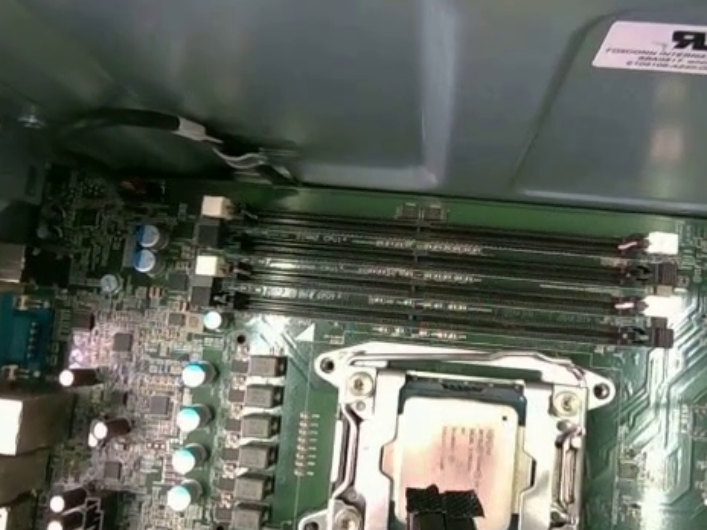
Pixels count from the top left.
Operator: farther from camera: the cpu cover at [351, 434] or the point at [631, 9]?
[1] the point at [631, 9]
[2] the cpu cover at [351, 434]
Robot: [2]
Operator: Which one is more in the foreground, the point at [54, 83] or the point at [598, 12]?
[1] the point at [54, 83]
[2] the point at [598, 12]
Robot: [2]
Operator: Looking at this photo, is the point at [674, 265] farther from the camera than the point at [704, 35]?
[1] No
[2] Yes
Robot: [2]
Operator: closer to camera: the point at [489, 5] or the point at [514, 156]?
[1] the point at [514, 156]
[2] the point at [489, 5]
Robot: [2]
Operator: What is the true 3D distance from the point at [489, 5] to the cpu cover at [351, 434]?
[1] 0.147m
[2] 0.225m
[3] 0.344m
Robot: [1]
